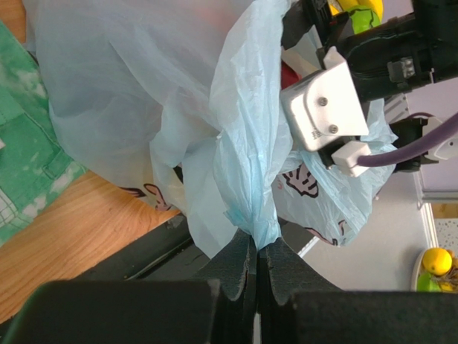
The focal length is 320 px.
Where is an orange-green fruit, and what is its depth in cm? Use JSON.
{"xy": [437, 257], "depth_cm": 80.7}
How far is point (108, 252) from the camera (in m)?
0.307
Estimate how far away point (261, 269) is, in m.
0.090
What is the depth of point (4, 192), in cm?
23.1
